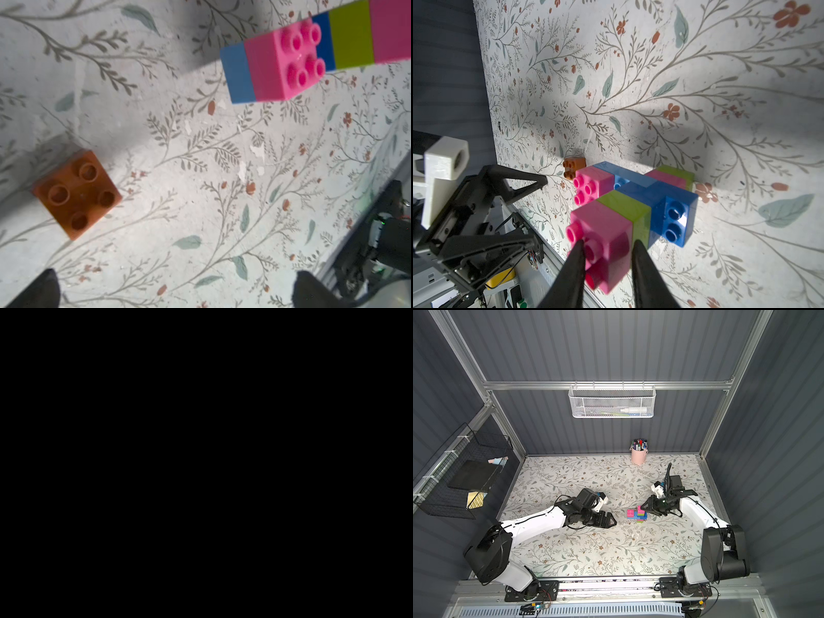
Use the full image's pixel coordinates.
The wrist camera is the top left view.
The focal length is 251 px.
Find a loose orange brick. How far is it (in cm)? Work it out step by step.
Location: (77, 194)
Edge pixels: (59, 168), (100, 218)
Apparent span = sqrt((100 - 59)**2 + (218 - 168)**2) = 65 px
Physical span ~ 3.2 cm
Depth = focal length * physical span / apparent span = 251 * 3.2 / 65 = 12.4 cm
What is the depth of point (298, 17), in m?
0.246
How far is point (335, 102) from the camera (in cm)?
29.5
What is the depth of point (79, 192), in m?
0.126
